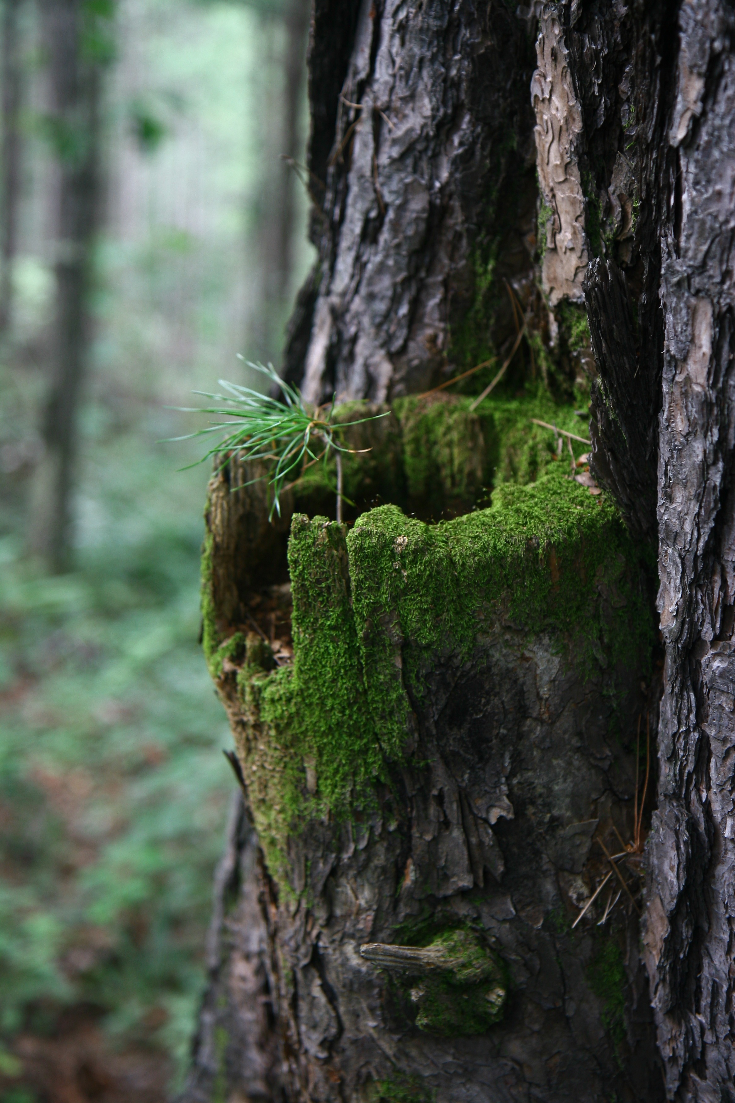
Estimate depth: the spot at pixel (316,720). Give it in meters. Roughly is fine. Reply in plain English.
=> The depth is 0.36 metres.
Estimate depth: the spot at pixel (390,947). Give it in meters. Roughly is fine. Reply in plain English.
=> The depth is 0.35 metres.
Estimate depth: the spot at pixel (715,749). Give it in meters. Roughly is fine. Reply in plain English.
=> The depth is 0.32 metres.
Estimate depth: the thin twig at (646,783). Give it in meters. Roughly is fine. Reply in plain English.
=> The depth is 0.37 metres.
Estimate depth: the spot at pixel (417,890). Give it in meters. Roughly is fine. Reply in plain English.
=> The depth is 0.35 metres.
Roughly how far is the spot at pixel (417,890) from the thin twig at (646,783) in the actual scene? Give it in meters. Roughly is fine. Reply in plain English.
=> Around 0.12 metres, point to point.
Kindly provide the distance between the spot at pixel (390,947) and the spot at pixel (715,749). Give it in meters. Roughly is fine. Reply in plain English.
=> I'd say 0.17 metres.
